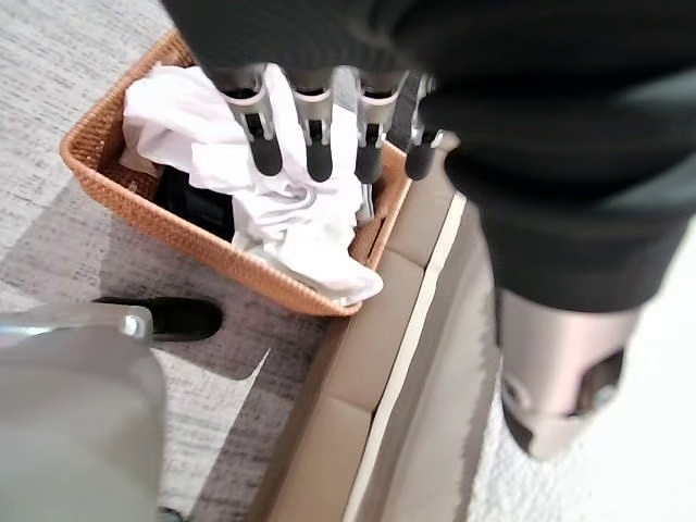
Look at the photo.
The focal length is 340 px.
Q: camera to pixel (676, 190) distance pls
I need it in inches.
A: roughly 2.5 inches
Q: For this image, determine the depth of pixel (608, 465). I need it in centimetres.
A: roughly 30.4 centimetres
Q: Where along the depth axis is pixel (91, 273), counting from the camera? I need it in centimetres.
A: roughly 54.8 centimetres
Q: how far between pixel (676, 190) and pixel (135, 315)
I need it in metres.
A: roughly 0.381 metres
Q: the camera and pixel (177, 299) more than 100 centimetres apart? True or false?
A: false
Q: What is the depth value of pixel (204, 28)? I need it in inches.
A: roughly 2.9 inches
